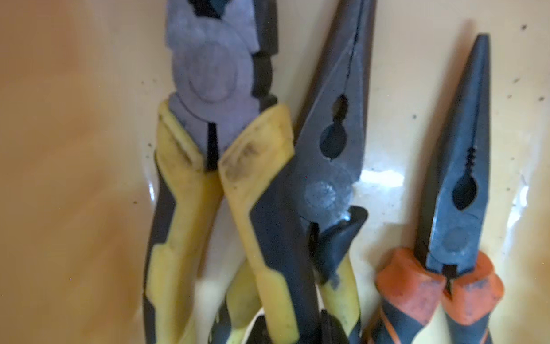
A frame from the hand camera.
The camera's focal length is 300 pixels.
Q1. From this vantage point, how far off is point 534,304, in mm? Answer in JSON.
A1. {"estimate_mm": 105}

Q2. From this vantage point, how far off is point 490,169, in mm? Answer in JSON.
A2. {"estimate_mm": 97}

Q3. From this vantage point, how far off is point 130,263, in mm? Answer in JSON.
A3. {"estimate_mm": 101}

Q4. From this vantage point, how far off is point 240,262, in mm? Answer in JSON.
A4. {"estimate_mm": 113}

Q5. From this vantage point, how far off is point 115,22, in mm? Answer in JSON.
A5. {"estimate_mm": 82}

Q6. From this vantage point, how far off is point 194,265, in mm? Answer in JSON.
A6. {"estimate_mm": 101}

